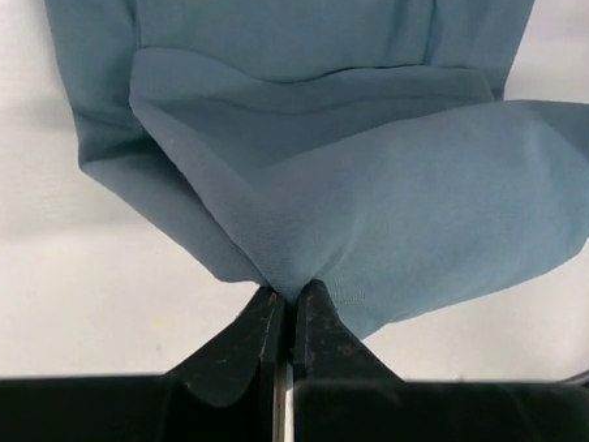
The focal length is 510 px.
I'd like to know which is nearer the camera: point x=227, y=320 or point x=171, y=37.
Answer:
Point x=171, y=37.
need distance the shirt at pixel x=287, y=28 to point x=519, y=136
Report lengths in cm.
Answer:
About 14 centimeters.
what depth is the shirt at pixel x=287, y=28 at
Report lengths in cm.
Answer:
About 28 centimeters.
